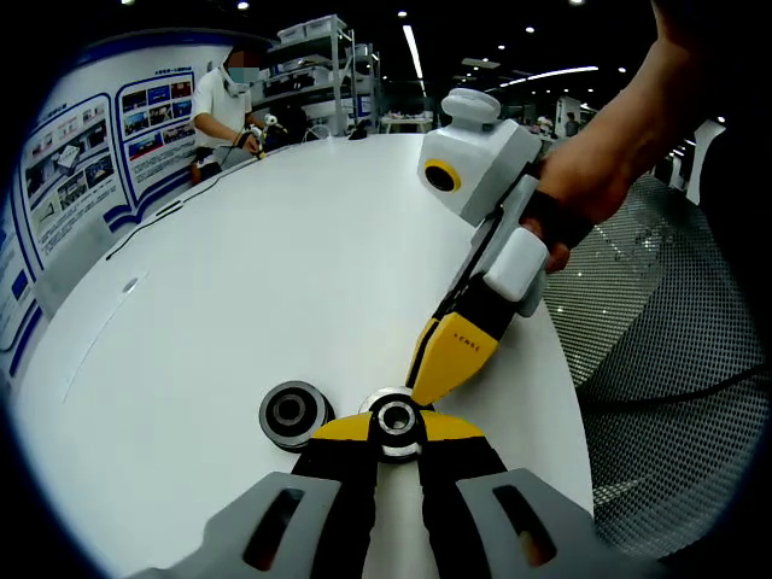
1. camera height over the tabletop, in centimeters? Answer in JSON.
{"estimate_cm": 14.6}
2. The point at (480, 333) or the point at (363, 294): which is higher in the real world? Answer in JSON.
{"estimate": "point at (480, 333)"}
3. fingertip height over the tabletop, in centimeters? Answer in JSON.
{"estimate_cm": 2.6}
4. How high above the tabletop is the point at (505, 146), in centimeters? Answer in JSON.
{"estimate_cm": 13.1}
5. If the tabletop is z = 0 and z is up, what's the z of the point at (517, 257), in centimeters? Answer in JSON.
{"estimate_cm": 8.9}
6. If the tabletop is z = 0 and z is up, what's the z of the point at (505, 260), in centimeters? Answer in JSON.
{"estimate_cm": 8.7}
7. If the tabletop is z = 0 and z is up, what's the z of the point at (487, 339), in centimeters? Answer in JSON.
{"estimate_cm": 5.8}
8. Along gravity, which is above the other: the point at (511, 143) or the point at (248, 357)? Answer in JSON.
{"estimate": "point at (511, 143)"}
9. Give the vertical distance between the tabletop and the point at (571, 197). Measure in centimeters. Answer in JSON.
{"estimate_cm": 10.9}
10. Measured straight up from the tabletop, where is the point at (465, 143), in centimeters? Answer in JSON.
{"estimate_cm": 12.9}
